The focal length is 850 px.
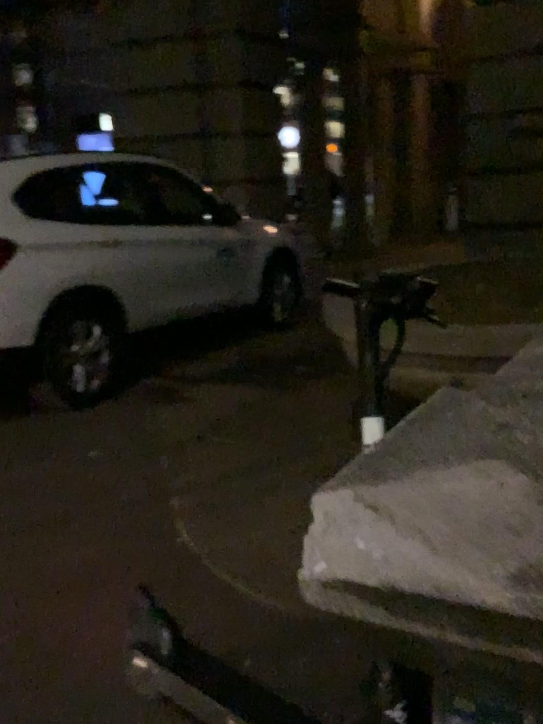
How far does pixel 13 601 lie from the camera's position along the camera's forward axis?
277cm

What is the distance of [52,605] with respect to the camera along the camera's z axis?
2.74m

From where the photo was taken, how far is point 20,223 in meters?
4.89

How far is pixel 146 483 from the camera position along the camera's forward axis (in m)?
3.80

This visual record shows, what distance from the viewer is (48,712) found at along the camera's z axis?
7.18 feet

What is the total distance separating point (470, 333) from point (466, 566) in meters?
2.31

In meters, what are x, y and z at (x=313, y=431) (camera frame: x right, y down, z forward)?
(0.21, 0.36, 4.38)

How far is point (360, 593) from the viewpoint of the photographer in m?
0.68

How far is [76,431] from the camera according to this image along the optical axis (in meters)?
4.58

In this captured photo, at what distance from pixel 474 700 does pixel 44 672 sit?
1.94m

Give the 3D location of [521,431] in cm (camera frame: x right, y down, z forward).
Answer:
(27, 8, 92)

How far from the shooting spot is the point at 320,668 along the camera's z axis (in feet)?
7.67

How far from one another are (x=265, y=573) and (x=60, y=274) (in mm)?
2725

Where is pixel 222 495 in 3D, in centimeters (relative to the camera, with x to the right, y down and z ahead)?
(-21, 57, 362)

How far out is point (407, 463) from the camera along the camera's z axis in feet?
2.78

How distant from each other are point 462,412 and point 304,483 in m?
2.71
